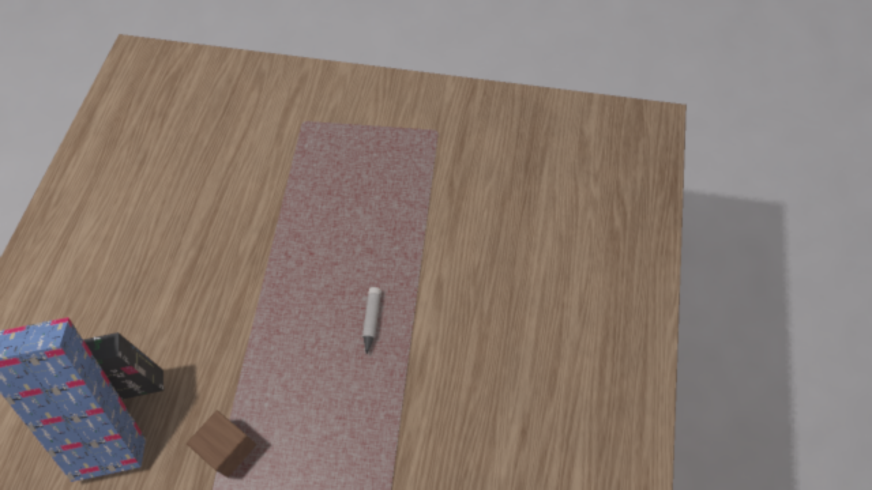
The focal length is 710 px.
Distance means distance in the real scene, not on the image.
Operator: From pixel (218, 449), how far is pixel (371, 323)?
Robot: About 25 cm
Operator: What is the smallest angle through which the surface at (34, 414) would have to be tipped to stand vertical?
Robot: About 23 degrees
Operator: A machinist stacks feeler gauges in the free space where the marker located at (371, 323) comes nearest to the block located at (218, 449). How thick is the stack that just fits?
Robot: About 18 cm
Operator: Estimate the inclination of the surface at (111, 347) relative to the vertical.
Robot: About 87 degrees
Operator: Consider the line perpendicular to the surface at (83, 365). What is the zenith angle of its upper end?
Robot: About 90 degrees
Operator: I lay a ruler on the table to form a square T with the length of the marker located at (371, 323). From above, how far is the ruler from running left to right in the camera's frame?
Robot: About 9 degrees
